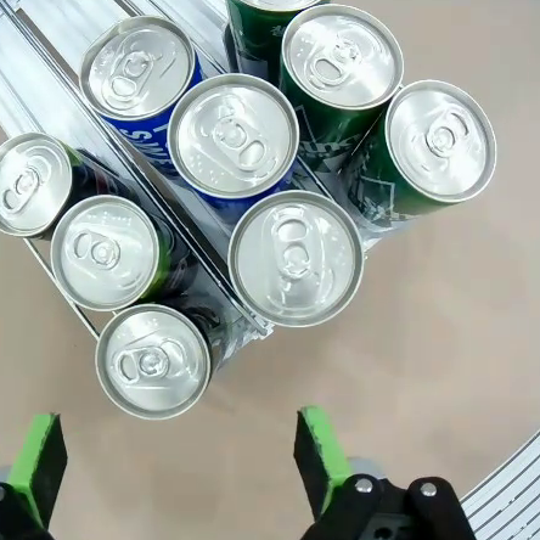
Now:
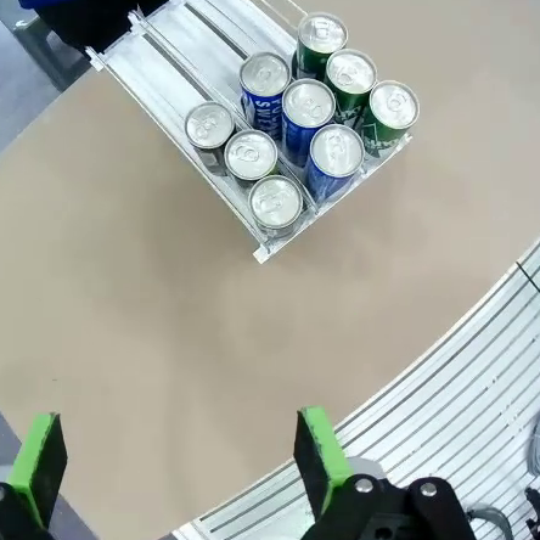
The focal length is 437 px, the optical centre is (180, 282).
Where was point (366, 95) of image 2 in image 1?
[377, 113]
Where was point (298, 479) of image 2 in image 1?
out of view
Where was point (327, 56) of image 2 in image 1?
[287, 20]
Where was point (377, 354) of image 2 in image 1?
hidden
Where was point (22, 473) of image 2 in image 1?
on the gripper
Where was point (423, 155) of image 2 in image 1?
[464, 210]
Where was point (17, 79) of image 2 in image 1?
out of view
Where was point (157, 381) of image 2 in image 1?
hidden
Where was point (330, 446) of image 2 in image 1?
on the gripper
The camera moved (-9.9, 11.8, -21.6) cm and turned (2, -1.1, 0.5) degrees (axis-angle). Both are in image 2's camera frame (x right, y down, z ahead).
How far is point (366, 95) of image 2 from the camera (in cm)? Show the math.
In image 1: (377, 113)
Lens distortion: too large to triangulate
Depth by eye: about 37.6 cm
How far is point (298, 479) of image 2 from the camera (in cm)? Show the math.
In image 1: out of view, so can't triangulate
Depth by eye: about 64.3 cm
